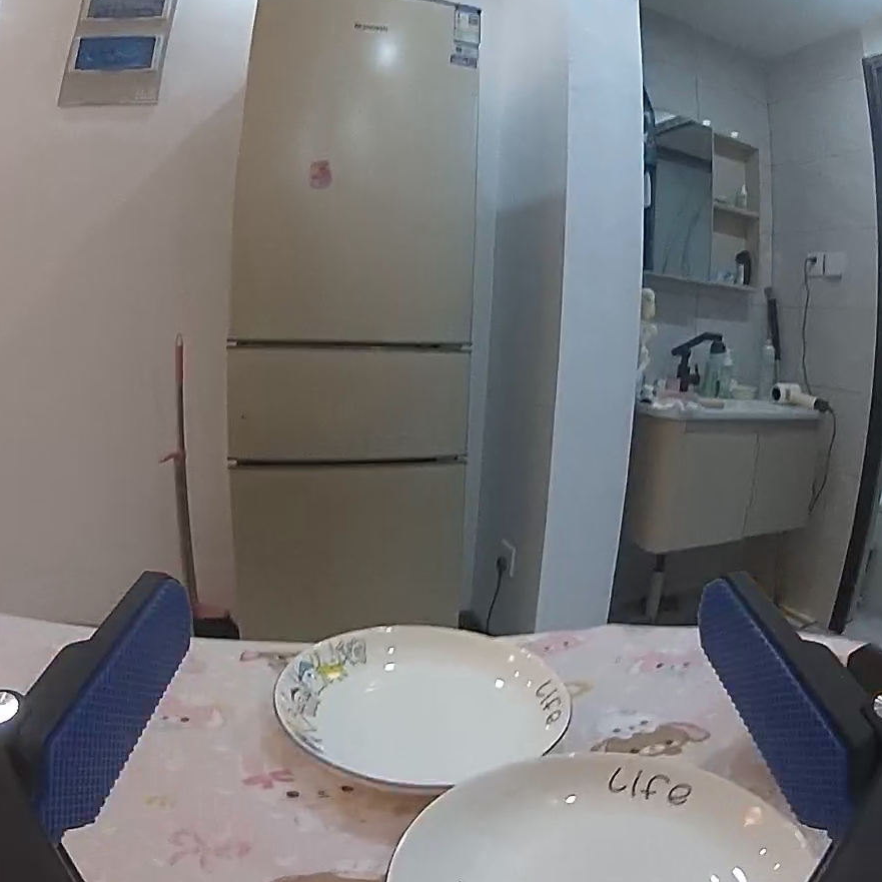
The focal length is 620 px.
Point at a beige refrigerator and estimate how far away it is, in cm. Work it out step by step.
Position in the image: (354, 175)
Edge pixels: (231, 310), (471, 318)
Size in pixels = √((471 − 231)² + (318 − 310)²) = 240 px
Actual size ≈ 50.6 cm
Depth = focal length × actual size ÷ size in pixels = 620 × 50.6 ÷ 240 = 130.7 cm
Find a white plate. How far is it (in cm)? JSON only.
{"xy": [415, 709], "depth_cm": 41.3}
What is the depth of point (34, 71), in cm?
134.7
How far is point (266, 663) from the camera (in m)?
0.46
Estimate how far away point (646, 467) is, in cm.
167.7
